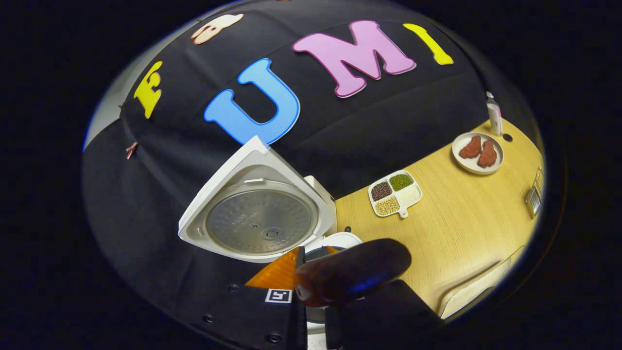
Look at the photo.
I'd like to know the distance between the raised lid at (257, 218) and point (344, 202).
I'd say 396 mm.

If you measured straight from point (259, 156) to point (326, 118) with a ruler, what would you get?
Best guess: 378 mm.

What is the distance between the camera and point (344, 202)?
Roughly 570 mm from the viewpoint.

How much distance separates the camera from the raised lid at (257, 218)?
Roughly 235 mm from the viewpoint.

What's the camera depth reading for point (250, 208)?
Estimated at 217 mm.

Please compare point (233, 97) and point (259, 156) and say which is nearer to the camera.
Point (259, 156).

